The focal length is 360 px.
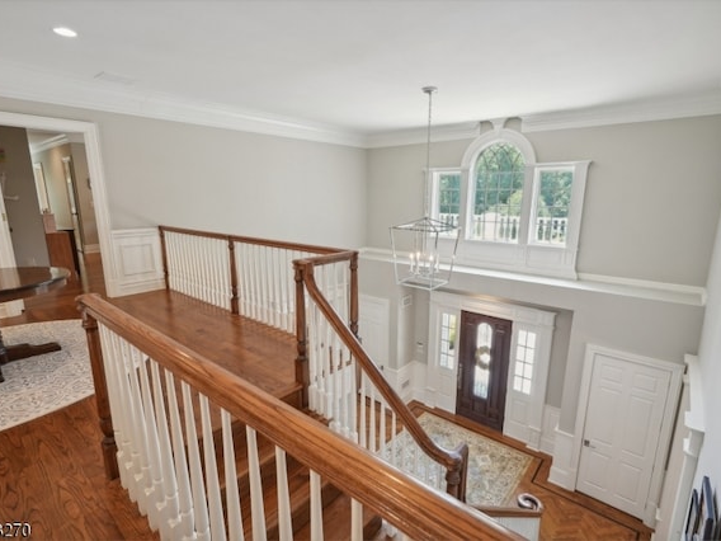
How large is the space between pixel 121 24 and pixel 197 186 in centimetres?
259

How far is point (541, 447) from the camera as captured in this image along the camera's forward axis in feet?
18.8

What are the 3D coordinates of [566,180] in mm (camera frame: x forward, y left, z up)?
(5370, -3166, 1370)

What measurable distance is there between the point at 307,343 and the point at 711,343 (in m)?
3.50

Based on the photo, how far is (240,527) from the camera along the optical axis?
102 cm

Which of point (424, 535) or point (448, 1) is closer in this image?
point (424, 535)

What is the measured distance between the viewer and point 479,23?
8.22 ft

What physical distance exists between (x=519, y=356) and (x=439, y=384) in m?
1.70

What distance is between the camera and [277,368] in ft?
9.66

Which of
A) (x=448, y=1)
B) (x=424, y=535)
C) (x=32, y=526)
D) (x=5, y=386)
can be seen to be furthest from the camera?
(x=5, y=386)

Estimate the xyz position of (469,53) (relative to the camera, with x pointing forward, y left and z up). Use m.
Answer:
(3.03, -0.94, 1.86)

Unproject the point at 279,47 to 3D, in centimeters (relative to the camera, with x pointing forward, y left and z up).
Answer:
(298, 67, 186)

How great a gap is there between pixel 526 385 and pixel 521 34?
5.15 m

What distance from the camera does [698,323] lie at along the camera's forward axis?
3.91 meters

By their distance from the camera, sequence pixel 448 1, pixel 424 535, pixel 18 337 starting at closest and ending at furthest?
pixel 424 535 → pixel 448 1 → pixel 18 337

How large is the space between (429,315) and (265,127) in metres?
4.41

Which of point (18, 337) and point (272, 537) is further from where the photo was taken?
point (18, 337)

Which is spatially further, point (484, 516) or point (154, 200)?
point (154, 200)

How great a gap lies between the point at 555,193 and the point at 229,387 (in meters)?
5.91

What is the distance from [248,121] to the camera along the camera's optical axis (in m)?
5.44

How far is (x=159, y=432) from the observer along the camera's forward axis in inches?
50.3

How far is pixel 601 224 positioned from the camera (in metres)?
5.05

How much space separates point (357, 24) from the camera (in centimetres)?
255
